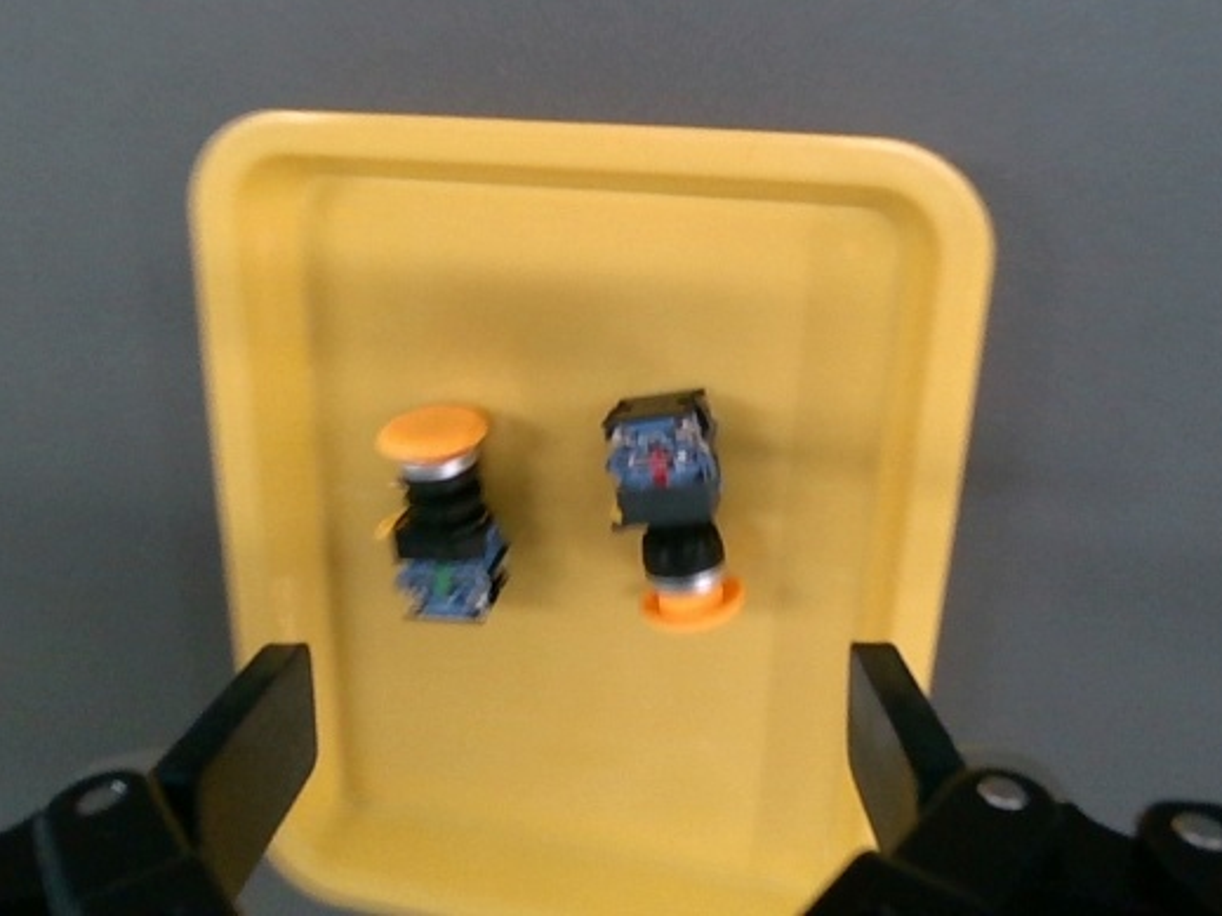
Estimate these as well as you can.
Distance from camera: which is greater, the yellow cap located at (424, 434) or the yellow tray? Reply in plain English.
the yellow tray
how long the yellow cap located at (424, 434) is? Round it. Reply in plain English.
Maybe 4 cm.
